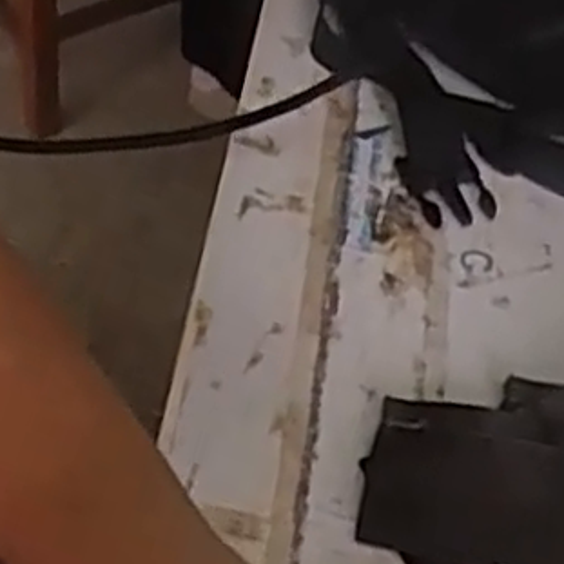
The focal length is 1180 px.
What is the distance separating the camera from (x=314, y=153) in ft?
1.675

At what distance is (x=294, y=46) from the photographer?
1.861 ft

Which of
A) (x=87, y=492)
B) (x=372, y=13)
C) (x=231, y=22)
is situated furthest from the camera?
(x=231, y=22)

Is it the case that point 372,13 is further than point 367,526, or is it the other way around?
point 372,13

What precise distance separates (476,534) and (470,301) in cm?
10.6

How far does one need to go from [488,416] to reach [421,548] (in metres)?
0.054

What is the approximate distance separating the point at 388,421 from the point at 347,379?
0.076 ft

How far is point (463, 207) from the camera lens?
49.0 cm

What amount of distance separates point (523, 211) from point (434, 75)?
0.256ft

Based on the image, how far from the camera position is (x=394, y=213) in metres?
0.490

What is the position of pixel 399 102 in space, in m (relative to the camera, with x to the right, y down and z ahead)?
(0.052, -0.080, 0.533)

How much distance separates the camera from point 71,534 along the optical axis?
241 millimetres

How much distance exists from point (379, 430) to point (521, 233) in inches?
4.63

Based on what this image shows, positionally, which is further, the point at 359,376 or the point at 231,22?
the point at 231,22

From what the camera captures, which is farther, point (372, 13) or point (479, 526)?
point (372, 13)

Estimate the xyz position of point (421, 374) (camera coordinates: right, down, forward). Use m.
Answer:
(0.050, 0.033, 0.443)

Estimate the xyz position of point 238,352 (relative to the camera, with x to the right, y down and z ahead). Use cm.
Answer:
(-1.6, 2.6, 44.5)

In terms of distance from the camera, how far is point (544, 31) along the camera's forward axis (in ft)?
1.676

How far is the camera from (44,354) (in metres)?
0.281

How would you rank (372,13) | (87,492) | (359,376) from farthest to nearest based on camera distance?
(372,13) → (359,376) → (87,492)

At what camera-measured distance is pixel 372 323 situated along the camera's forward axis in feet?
1.496

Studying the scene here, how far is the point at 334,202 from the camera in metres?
0.497

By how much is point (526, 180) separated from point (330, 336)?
0.117 metres
